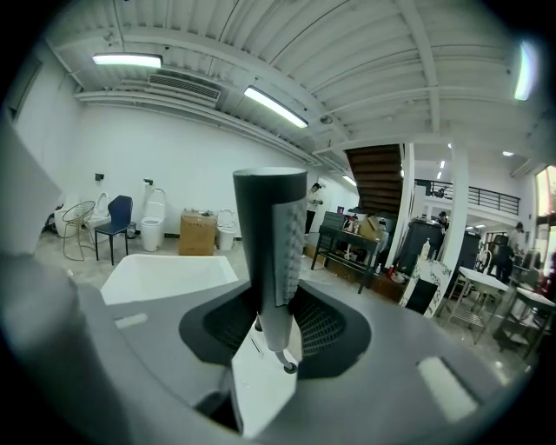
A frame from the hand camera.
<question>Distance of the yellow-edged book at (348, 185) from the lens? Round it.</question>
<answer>I can't tell, because I don't see any yellow-edged book.</answer>
